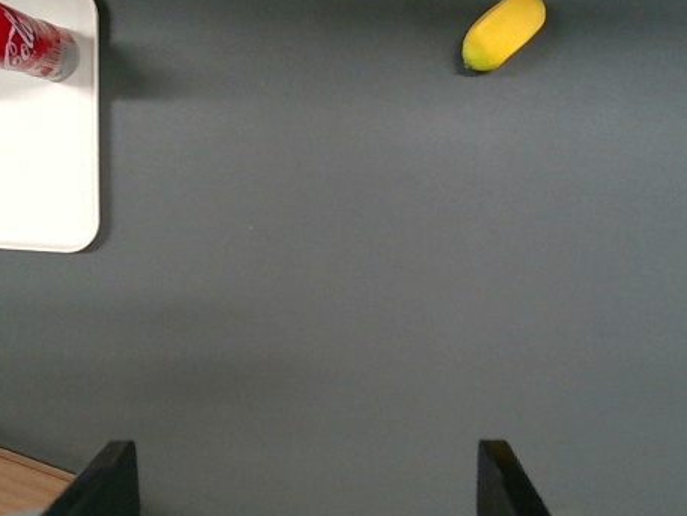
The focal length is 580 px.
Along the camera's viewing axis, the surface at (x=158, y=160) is 22.8in out.
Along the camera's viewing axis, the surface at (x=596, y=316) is 23.9in out.
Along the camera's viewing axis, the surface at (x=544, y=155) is 22.7in out.
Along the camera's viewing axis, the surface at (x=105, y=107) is 22.4in out.
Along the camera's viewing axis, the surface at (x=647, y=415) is 24.6in out.
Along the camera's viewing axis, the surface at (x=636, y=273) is 23.5in out.
